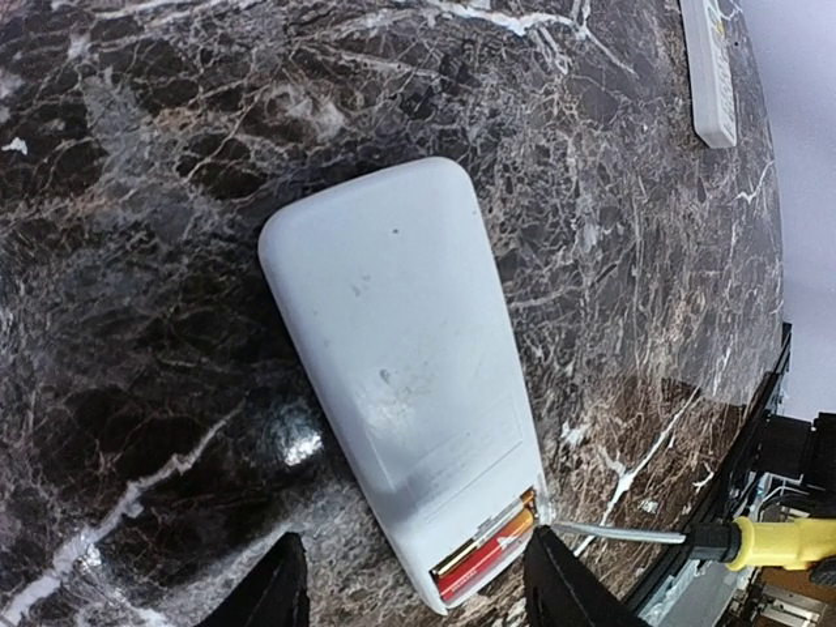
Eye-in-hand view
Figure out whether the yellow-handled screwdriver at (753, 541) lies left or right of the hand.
To line up with the yellow-handled screwdriver at (753, 541), the gripper must shift right.
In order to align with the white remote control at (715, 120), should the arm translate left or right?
The white remote control at (715, 120) is positioned to the gripper's right.
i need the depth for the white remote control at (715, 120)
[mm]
The white remote control at (715, 120) sits 204 millimeters from the camera.
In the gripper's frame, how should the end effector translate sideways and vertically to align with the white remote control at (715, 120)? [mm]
The sideways and vertical offset from the gripper's axis to the white remote control at (715, 120) is 178 millimeters right and 109 millimeters up.
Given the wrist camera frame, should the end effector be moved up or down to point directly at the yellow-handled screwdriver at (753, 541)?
From the wrist cam's viewpoint, getting the tool on the yellow-handled screwdriver at (753, 541) means going down.
